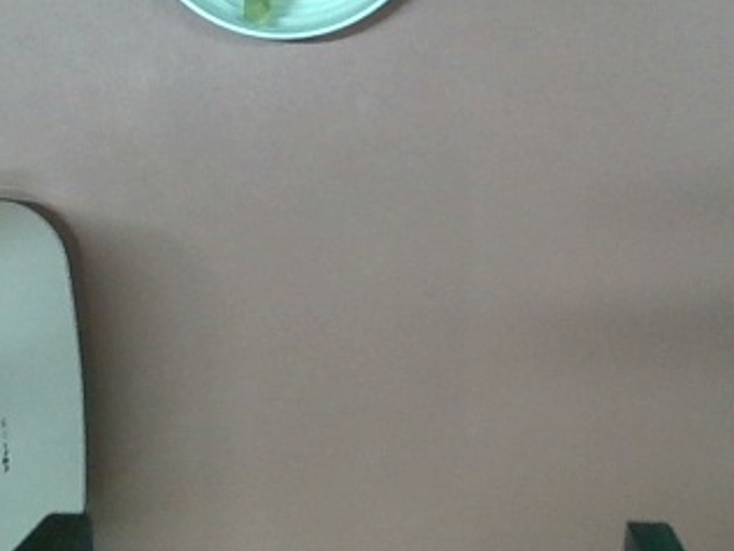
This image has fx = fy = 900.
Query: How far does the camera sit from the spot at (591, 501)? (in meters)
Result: About 0.623 m.
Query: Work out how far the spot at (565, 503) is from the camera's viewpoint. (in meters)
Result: I'd estimate 0.625 m.
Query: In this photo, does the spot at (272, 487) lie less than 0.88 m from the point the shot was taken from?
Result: yep
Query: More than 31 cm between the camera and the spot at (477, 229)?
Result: yep
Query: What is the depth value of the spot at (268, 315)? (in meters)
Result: Estimated at 0.623 m.
